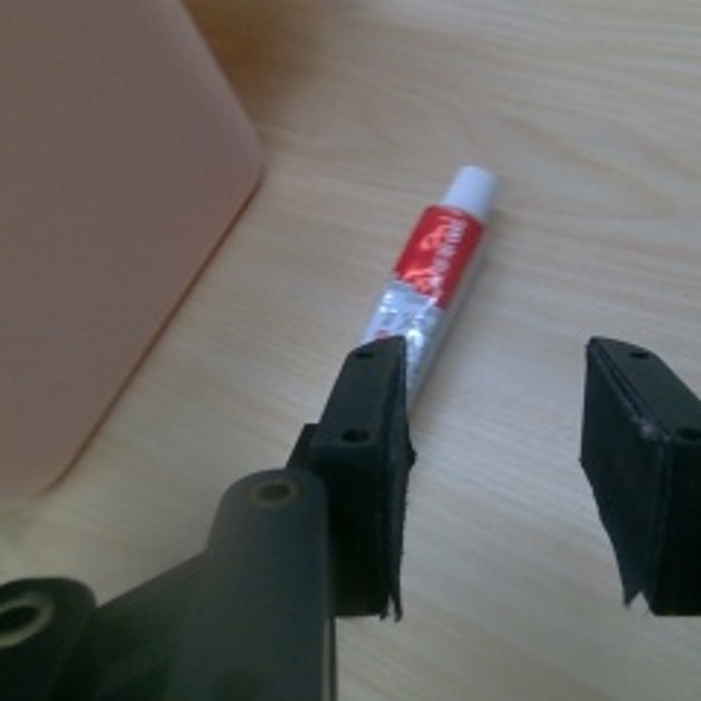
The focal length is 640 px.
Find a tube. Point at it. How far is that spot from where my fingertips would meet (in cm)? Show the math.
Where the fingertips would meet: at (492, 398), depth ≈ 11.2 cm
Tube: at (427, 281), depth ≈ 17.6 cm
Forward = object depth - fingertip depth = 17.6 - 11.2 = 6.4 cm
Right of the fingertips ≈ -1.3 cm
Down from the fingertips ≈ -2.8 cm
Straight-line distance = √(forward² + right² + down²) = √(6.4² + (-1.3)² + (-2.8)²) = 7.1 cm
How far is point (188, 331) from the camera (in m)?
0.206
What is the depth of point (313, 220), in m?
0.215
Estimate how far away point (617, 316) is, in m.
0.182
